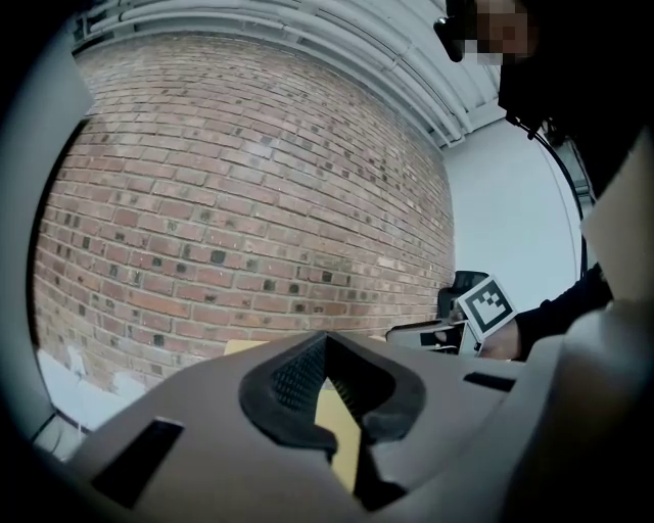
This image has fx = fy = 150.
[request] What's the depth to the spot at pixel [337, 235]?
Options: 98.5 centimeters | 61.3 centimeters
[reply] 61.3 centimeters
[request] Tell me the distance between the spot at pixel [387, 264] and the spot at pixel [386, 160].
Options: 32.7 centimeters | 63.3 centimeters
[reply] 63.3 centimeters
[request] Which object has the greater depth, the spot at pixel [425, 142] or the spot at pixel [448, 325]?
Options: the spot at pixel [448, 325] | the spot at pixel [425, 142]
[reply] the spot at pixel [425, 142]
